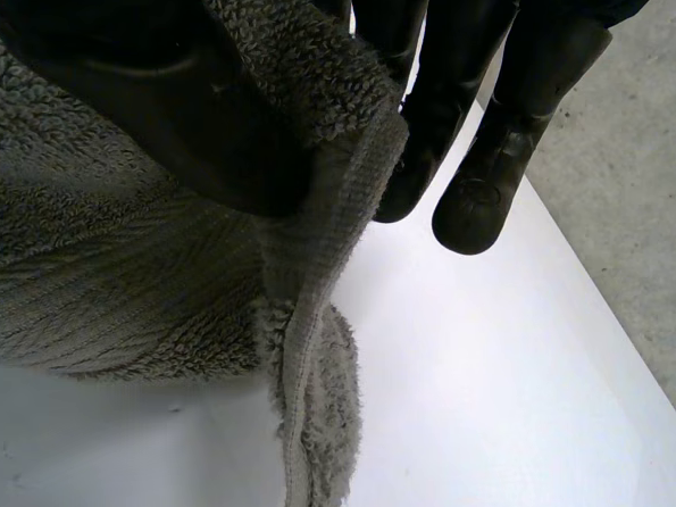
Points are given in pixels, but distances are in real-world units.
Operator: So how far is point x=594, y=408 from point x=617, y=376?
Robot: 4.1 in.
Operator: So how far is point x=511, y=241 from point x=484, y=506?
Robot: 10.4 in.
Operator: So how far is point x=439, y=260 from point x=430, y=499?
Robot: 6.1 in.
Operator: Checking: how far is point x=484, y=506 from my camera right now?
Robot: 8.7 in.
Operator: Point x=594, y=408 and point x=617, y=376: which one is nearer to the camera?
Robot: Point x=594, y=408.
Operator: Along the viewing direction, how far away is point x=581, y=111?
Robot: 21.3 in.
